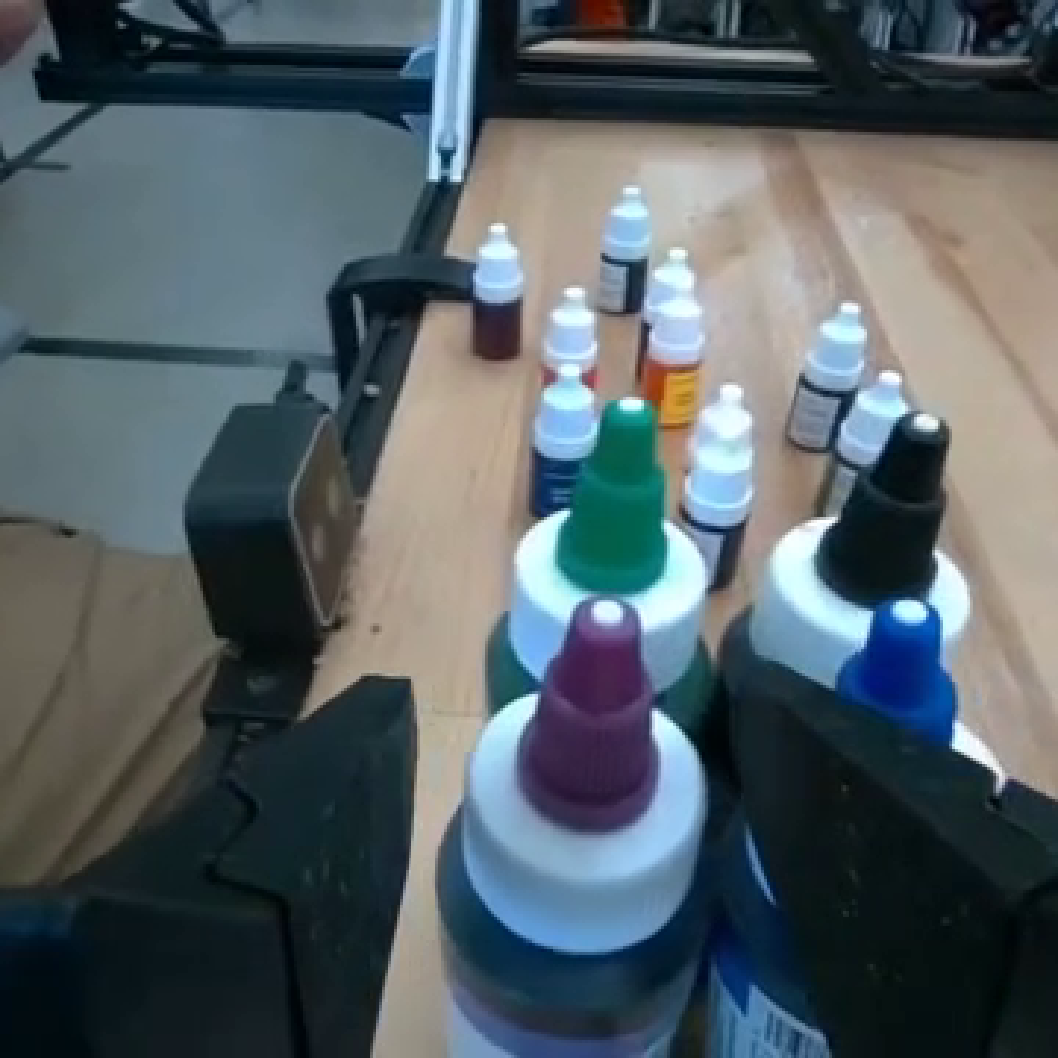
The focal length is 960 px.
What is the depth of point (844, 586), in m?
0.128
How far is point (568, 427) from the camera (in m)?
0.269
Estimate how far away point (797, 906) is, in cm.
9.1
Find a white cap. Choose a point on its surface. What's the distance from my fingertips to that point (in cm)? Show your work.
Where the fingertips would meet: at (580, 693), depth: about 10.9 cm
White cap: at (498, 260), depth: about 34.0 cm
Forward = object depth - fingertip depth = 34.0 - 10.9 = 23.1 cm
Right of the fingertips: about -0.7 cm
Down from the fingertips: about -11.5 cm
Total distance = sqrt(forward^2 + right^2 + down^2) = sqrt(23.1^2 + (-0.7)^2 + (-11.5)^2) = 25.8 cm
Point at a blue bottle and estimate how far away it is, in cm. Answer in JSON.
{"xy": [897, 680], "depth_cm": 10.6}
